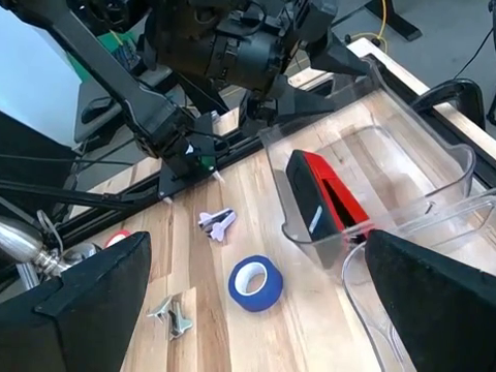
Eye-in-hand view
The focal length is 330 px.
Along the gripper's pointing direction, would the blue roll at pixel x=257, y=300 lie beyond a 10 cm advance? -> yes
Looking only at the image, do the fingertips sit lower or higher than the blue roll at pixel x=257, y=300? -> higher
